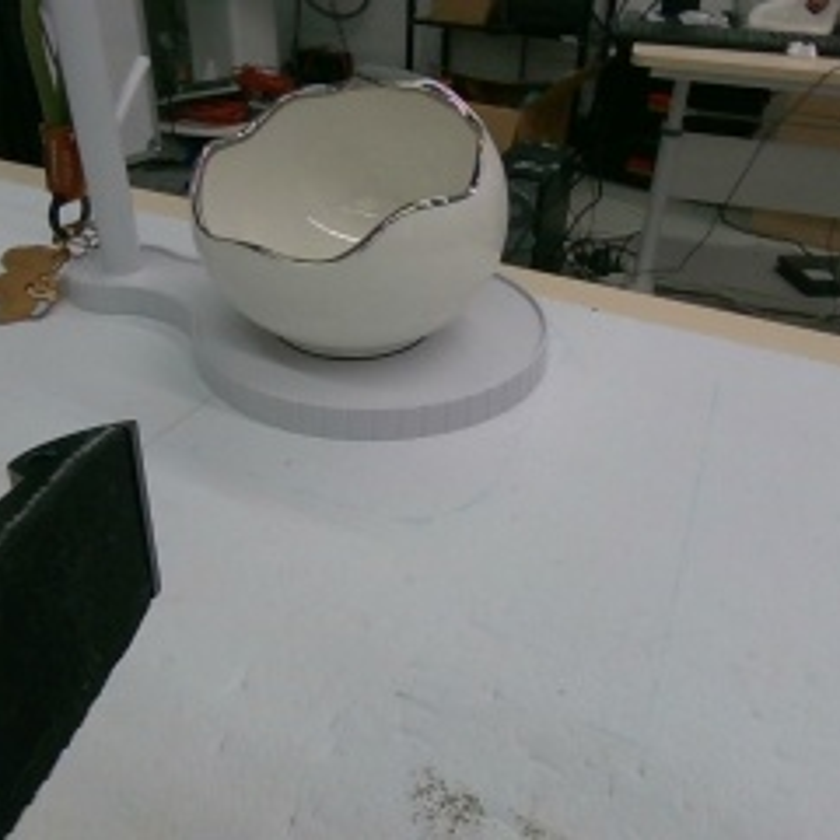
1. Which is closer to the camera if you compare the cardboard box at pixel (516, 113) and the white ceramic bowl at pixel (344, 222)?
That would be the white ceramic bowl.
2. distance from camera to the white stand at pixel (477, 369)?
Somewhere near 32.9 centimeters.
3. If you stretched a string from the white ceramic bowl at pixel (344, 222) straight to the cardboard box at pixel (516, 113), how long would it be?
225.5 centimeters or so.
